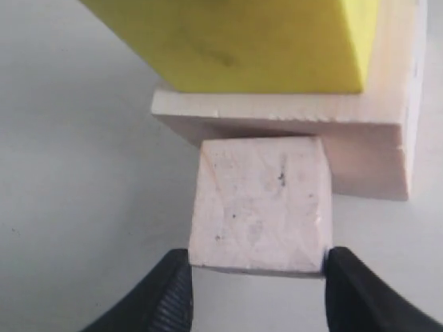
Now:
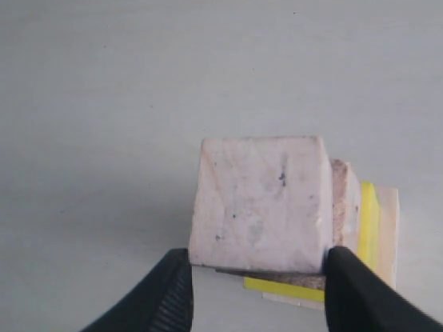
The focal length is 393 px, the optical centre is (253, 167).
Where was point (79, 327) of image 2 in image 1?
out of view
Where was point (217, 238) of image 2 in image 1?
moved
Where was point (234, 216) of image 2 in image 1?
moved
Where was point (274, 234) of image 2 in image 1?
moved
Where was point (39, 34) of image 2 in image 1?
out of view
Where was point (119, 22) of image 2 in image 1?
out of view
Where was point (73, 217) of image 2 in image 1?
out of view
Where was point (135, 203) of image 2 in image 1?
[32, 76]
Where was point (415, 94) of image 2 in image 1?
out of view
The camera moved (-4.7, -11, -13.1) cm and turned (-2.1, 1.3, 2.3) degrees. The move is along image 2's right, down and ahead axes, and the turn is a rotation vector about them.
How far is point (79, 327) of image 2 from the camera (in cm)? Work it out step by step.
In image 1: out of view, so can't triangulate
Depth: about 40.3 cm
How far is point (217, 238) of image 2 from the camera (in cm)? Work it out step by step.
In image 1: it moved, so can't triangulate
Depth: about 11.2 cm
